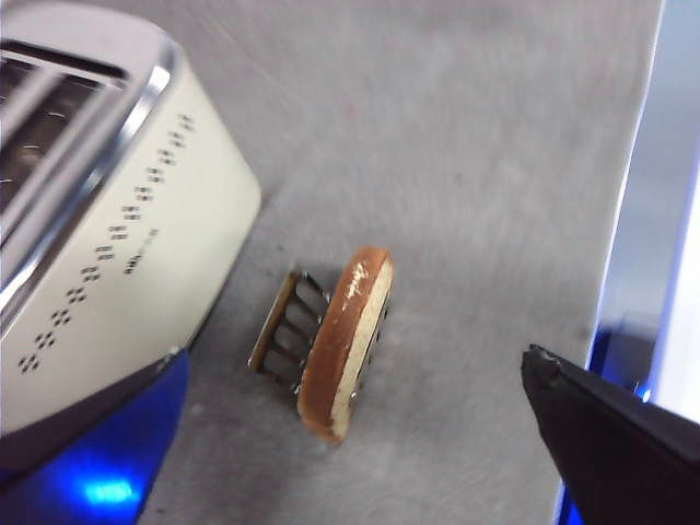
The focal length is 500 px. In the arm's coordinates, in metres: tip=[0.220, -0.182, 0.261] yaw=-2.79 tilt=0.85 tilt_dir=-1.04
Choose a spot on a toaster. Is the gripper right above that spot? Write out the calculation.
Toaster: pixel (129, 191)
Where the gripper would land: (434, 469)
Gap right in the image ≈ -0.151 m
Gap up in the image ≈ 0.135 m
Image right, in the arm's axes = (cos(yaw), sin(yaw)) = (cos(-2.79), sin(-2.79)) = (-0.939, -0.344)
Image up, in the arm's axes = (-sin(yaw), cos(yaw)) = (0.344, -0.939)
Move = gap right * image right + gap up * image up = -0.151 * (-0.939, -0.344) + 0.135 * (0.344, -0.939) = (0.188, -0.075) m
Target = tip + move = (0.220, -0.182) + (0.188, -0.075) = (0.408, -0.257) m
Distance to move = sqrt(0.188^2 + (-0.075)^2) = 0.202 m
Lined up (within 0.02 m)? 0.202 >= 0.02, so no
